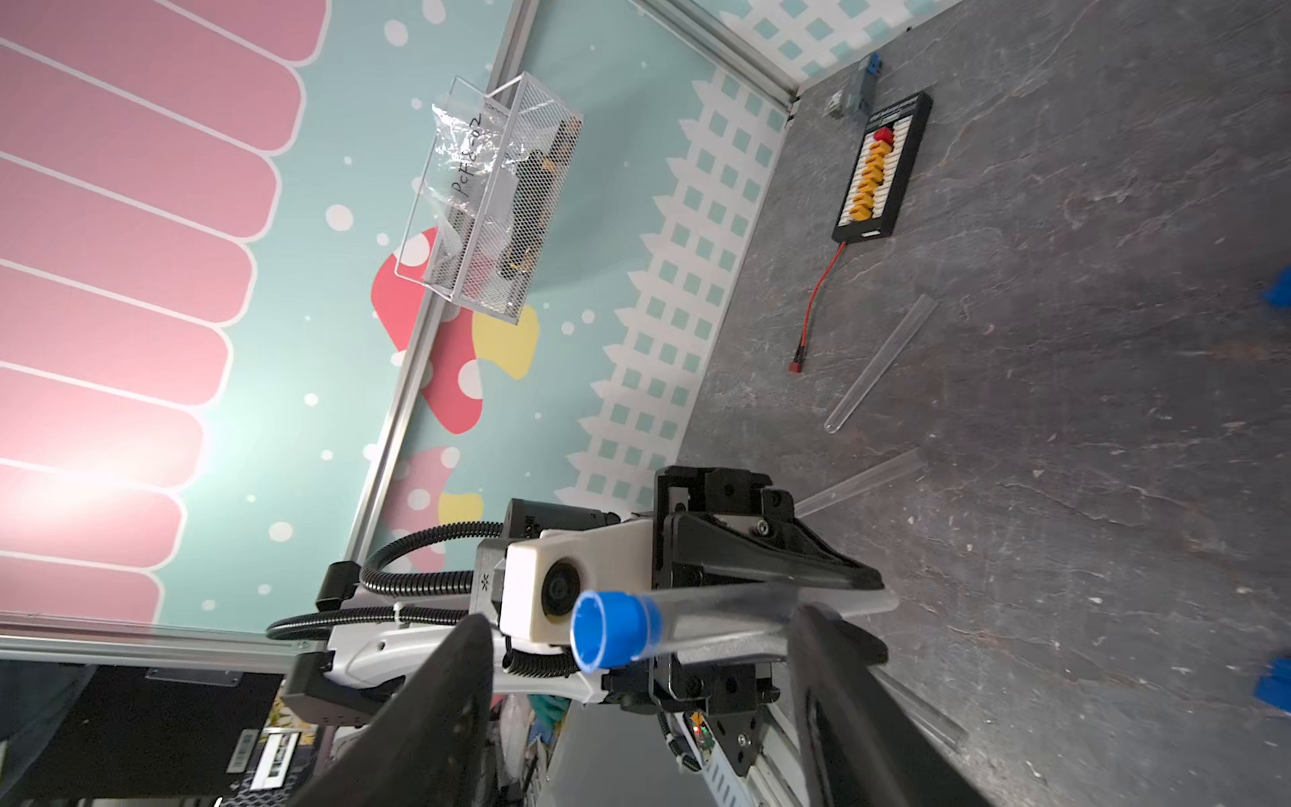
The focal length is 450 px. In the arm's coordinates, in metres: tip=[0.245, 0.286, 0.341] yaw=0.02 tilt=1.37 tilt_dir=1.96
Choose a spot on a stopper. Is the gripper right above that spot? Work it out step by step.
Stopper: at (606, 633)
Spot straight below the gripper: (1244, 734)
Error right in the picture ≈ -0.015 m
Error up in the picture ≈ 0.005 m
Picture right, in the arm's axes = (cos(yaw), sin(yaw)) = (cos(0.02), sin(0.02)) = (1.000, 0.020)
Picture up, in the arm's axes = (-sin(yaw), cos(yaw)) = (-0.020, 1.000)
Move = error right * picture right + error up * picture up = -0.015 * (1.000, 0.020) + 0.005 * (-0.020, 1.000) = (-0.015, 0.005) m
Target = tip + move = (0.245, 0.286) + (-0.015, 0.005) = (0.230, 0.291) m
Distance to move = sqrt((-0.015)^2 + 0.005^2) = 0.016 m
Lined up (within 0.02 m)? 0.016 < 0.02, so yes
